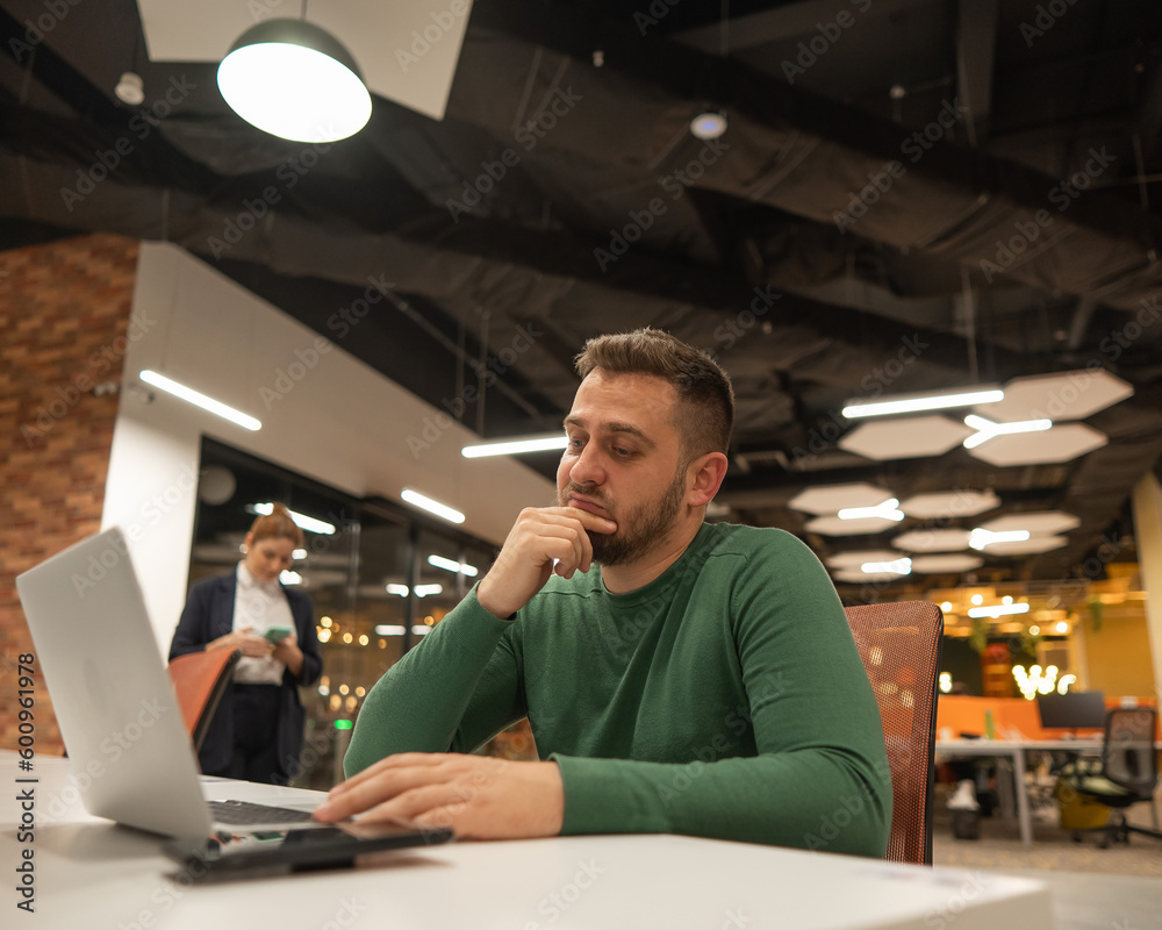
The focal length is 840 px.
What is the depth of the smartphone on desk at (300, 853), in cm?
58.1
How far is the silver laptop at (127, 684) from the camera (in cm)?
65.8
